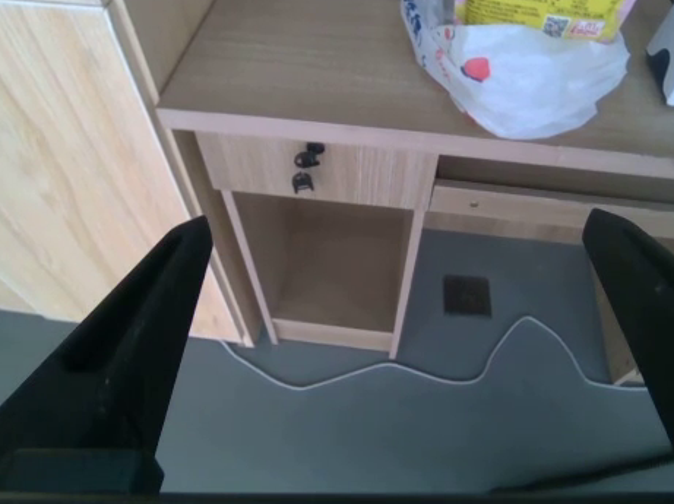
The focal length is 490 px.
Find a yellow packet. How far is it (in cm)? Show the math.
Location: (576, 8)
Edges: (455, 9), (629, 9)
Size in the image = 629 - 455 = 174 px
Real size ≈ 15.9 cm
Distance = focal length * real size / size in the image = 490 * 15.9 / 174 = 44.8 cm
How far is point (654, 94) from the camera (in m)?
0.551
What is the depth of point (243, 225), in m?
0.738
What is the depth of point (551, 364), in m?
1.073
